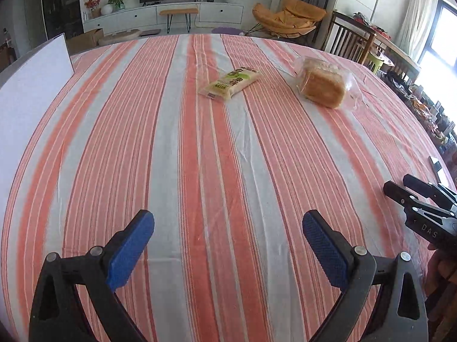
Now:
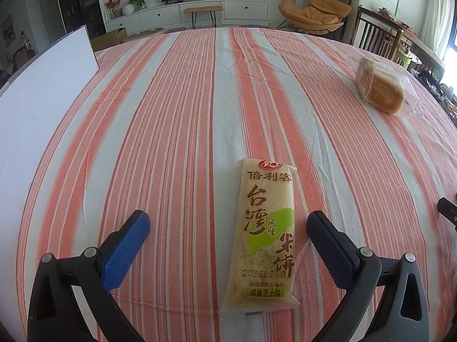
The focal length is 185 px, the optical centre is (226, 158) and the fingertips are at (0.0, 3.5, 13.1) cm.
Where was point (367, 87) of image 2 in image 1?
[303, 84]
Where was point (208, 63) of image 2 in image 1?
[164, 69]
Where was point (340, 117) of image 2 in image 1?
[271, 111]
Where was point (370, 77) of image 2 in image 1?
[307, 75]
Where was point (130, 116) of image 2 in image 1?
[95, 116]
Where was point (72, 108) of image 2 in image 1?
[50, 109]
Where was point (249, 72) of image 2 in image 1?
[197, 76]
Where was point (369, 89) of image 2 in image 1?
[305, 86]
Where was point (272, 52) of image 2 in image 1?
[224, 57]
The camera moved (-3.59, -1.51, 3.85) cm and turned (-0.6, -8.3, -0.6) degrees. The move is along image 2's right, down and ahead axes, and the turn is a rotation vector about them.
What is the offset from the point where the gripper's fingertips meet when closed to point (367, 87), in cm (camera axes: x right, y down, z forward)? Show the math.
Match in image 1: (303, 84)
Lens distortion: too large to triangulate
Estimated depth ≈ 17.5 cm
Right of the camera ≈ 18.1 cm
Down from the camera ≈ -9.2 cm
Offset = (right, down, depth) - fingertips = (18.1, -9.2, 17.5) - (0.0, 3.5, 13.1) = (18.1, -12.7, 4.4) cm
Is that point where the fingertips would close? no
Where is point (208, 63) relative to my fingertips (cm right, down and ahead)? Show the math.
Match in image 1: (164, 69)
Lens distortion: too large to triangulate
Estimated depth ≈ 23.6 cm
Right of the camera ≈ -2.6 cm
Down from the camera ≈ -13.5 cm
Offset = (right, down, depth) - fingertips = (-2.6, -13.5, 23.6) - (0.0, 3.5, 13.1) = (-2.6, -17.0, 10.5) cm
Is that point where the fingertips would close? no
